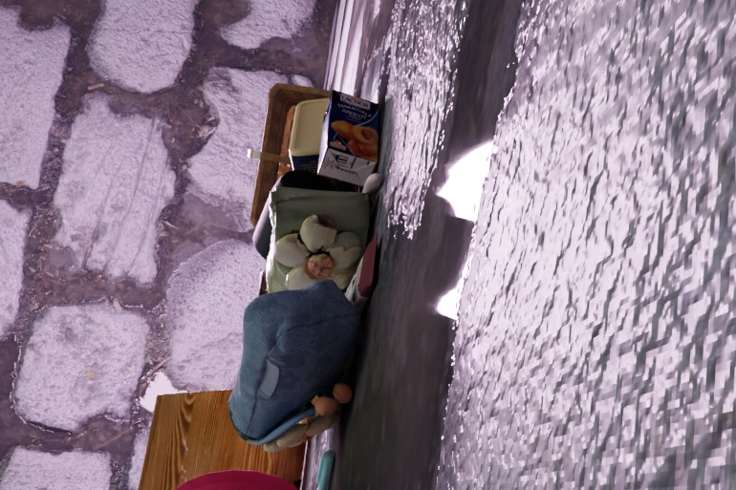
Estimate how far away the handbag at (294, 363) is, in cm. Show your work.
Opposite edges: (300, 289), (272, 443)
Real span: about 15.9 cm
Apparent span = sqrt((300 - 272)^2 + (443 - 289)^2) = 157 px
Focal length: about 880 px
Depth = focal length * real span / apparent span = 880 * 15.9 / 157 = 89.1 cm
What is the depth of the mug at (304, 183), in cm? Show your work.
Opposite edges: (255, 247), (328, 178)
Real span: about 12.2 cm
Apparent span = sqrt((328 - 255)^2 + (247 - 178)^2) = 100 px
Depth = focal length * real span / apparent span = 880 * 12.2 / 100 = 107.4 cm
